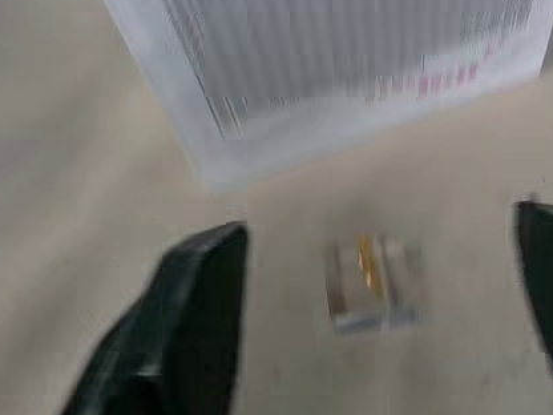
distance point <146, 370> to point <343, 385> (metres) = 0.116
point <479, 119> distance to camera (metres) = 0.224
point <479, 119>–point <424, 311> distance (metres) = 0.097
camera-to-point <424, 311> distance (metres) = 0.176
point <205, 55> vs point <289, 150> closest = point <205, 55>
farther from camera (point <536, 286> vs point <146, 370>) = point <536, 286>
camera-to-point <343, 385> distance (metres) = 0.165
